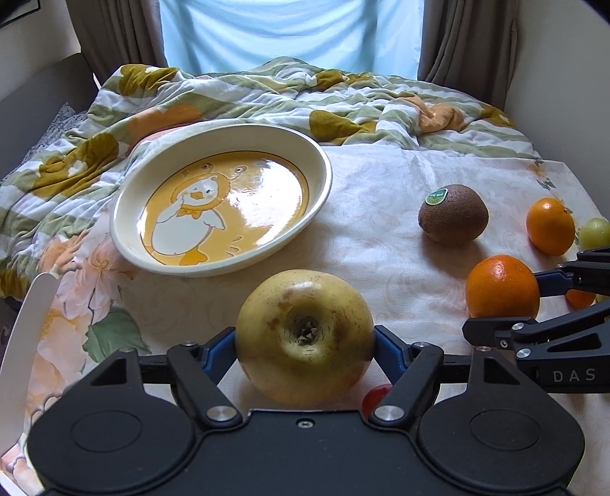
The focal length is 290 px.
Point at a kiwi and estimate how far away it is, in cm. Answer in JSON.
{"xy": [454, 216], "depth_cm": 19.2}
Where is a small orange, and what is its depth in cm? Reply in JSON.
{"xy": [500, 285], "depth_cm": 14.5}
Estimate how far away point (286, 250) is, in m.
0.213
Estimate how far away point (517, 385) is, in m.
0.061
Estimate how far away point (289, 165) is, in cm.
26.4
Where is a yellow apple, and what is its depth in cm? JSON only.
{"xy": [304, 329], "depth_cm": 11.9}
